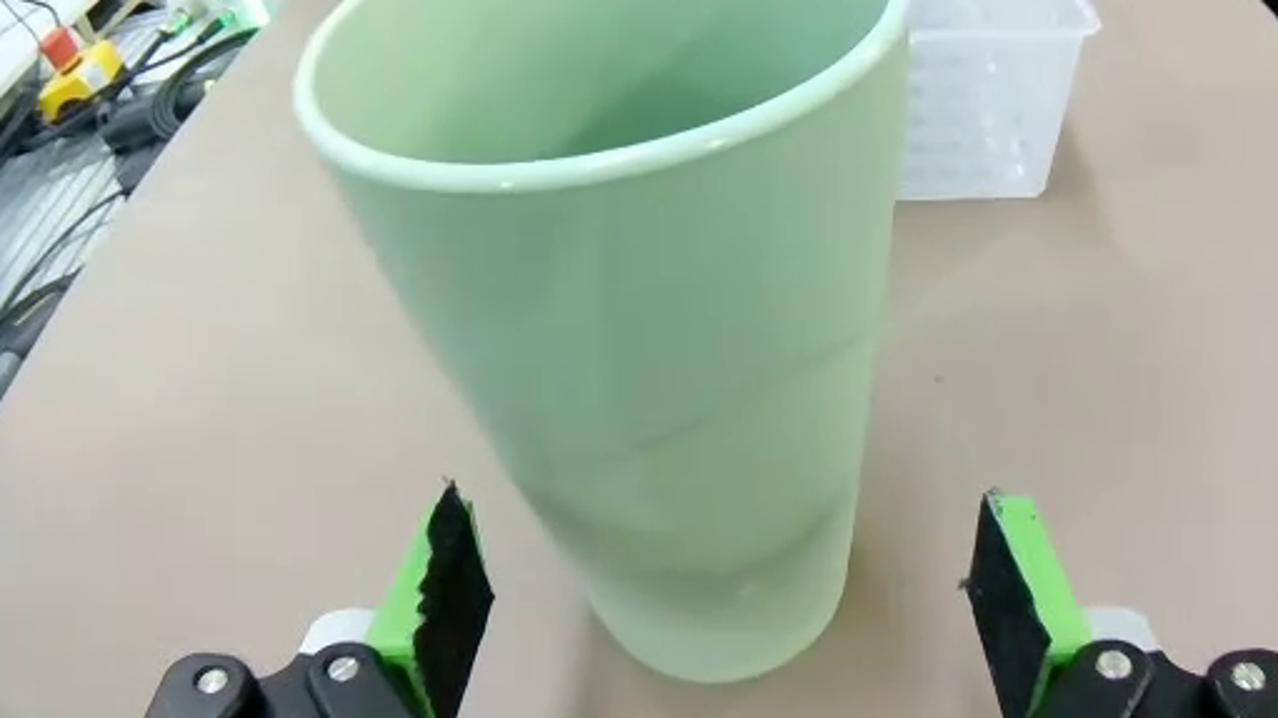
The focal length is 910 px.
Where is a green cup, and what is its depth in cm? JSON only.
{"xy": [606, 118], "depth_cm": 16.7}
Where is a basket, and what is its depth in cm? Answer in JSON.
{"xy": [996, 48], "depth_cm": 26.9}
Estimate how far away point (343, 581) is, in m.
0.23
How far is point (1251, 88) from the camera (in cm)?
35.4
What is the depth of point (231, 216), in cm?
36.8
